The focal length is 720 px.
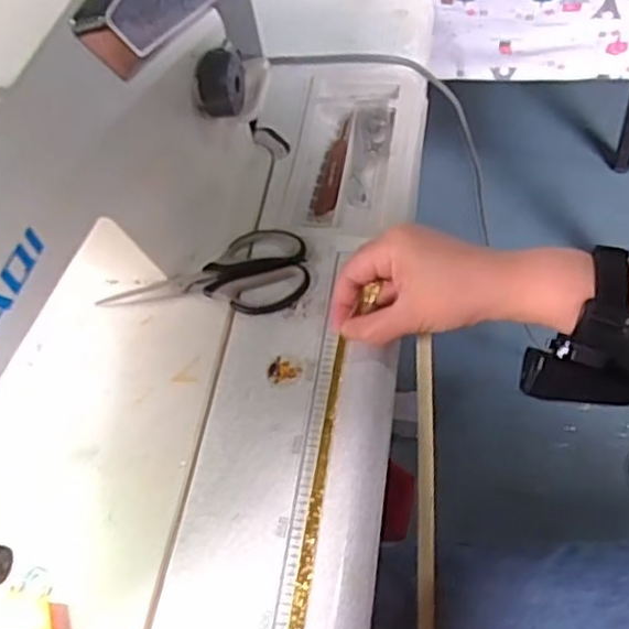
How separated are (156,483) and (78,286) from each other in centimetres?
16.5

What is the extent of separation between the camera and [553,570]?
0.49 metres

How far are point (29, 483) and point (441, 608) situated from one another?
274mm

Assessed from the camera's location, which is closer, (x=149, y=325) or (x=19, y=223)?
(x=19, y=223)

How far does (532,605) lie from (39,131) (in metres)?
0.41

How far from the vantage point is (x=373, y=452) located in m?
0.45

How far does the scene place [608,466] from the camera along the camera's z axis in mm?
1067

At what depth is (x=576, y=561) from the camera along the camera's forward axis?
50.1cm

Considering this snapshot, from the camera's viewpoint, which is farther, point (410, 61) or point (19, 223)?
point (410, 61)

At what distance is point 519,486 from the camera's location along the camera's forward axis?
3.582 ft

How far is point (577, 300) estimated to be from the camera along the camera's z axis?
0.42m

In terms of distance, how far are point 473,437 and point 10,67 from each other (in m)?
0.92

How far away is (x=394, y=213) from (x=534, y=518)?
70.4 centimetres

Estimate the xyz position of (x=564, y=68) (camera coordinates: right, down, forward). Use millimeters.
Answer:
(263, -258, 734)

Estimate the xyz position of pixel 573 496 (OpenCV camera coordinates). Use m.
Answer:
(0.394, 0.276, 1.075)

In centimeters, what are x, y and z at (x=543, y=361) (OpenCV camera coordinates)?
(14.6, 3.0, 44.9)

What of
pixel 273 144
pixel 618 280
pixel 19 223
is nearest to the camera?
pixel 19 223

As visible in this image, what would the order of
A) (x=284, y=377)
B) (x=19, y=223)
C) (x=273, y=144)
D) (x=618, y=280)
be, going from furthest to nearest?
(x=273, y=144), (x=284, y=377), (x=618, y=280), (x=19, y=223)

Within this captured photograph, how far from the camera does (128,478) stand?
45.2 cm

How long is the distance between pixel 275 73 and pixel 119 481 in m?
0.38

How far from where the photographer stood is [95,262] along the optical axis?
53.5cm

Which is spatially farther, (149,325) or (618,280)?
(149,325)

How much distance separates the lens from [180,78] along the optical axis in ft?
1.53
